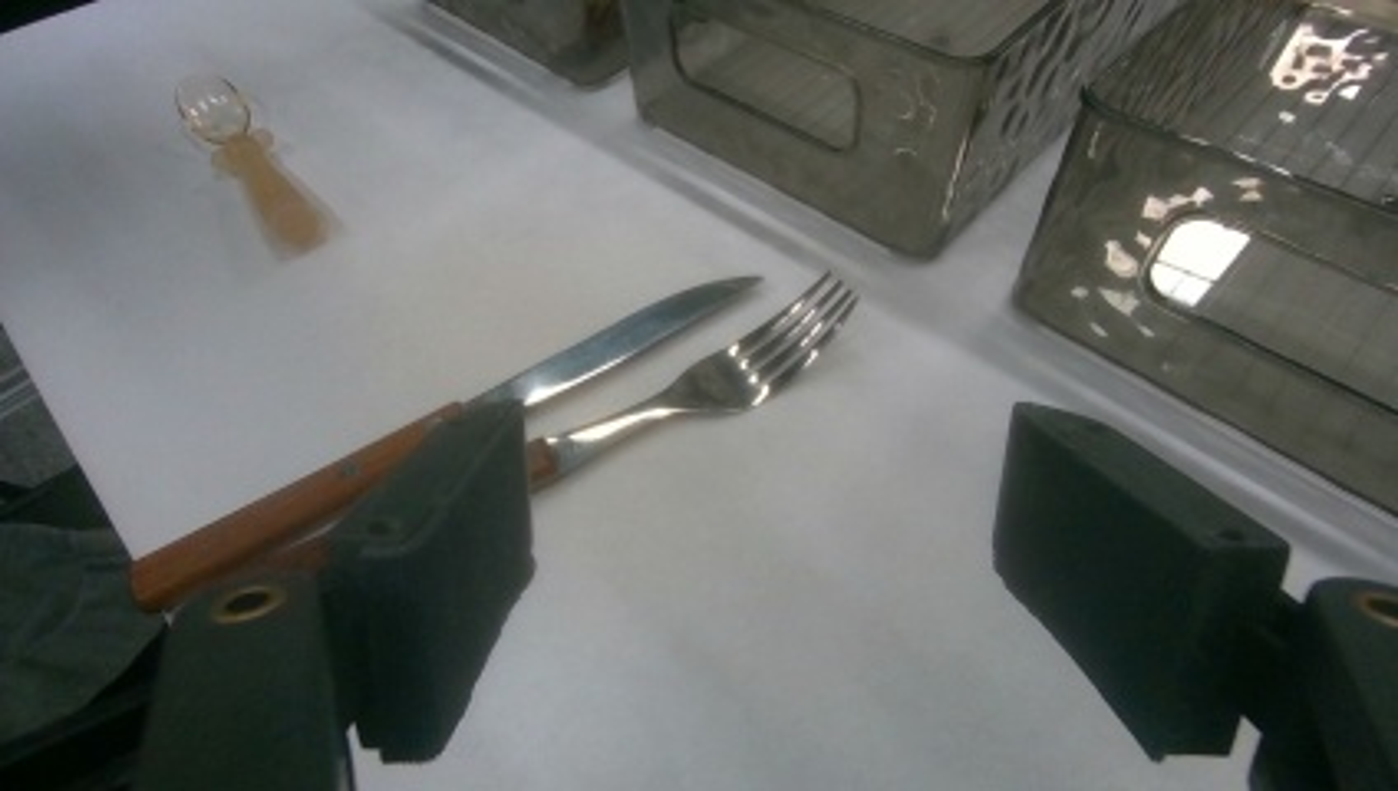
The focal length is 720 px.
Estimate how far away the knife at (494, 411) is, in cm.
21.0
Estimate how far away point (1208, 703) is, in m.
0.07
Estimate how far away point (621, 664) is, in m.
0.18
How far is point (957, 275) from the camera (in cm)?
25.0
